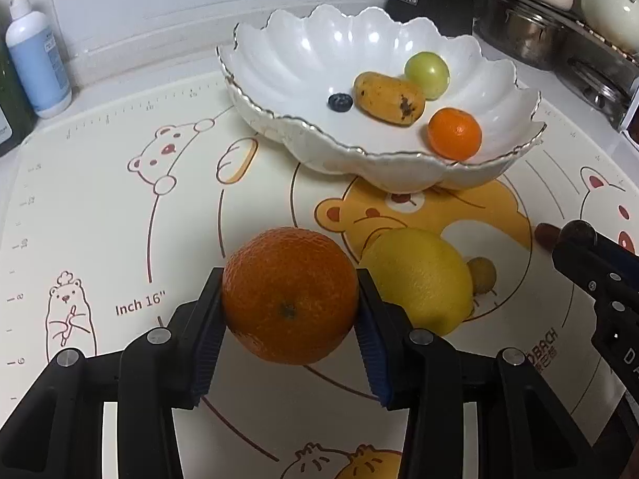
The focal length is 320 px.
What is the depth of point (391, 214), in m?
0.21
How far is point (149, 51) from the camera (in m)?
0.38
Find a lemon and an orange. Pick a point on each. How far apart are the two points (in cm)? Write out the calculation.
Lemon: at (416, 269), depth: about 12.7 cm
Orange: at (288, 291), depth: about 8.8 cm
Difference in the image plane: about 5.5 cm
Depth difference = 12.7 - 8.8 = 3.9 cm
Distance = sqrt(difference in the image plane^2 + depth difference^2) = sqrt(5.5^2 + 3.9^2) = 6.7 cm
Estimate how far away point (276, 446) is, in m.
0.12
